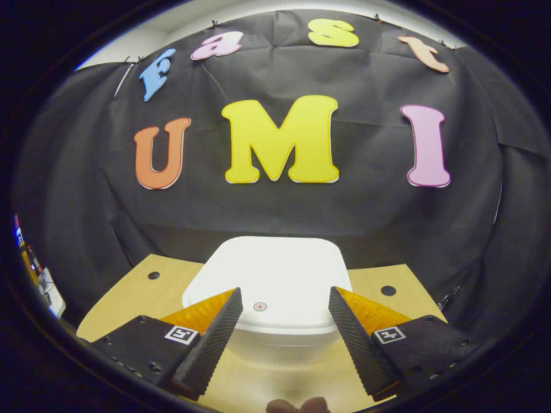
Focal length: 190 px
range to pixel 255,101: 18.6 in
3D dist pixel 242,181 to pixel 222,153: 4.7 in
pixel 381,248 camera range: 20.9 in
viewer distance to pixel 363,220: 19.7 in
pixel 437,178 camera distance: 15.1 in
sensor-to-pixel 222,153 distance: 20.9 in
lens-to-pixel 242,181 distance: 21.4 in
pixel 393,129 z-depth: 16.3 in
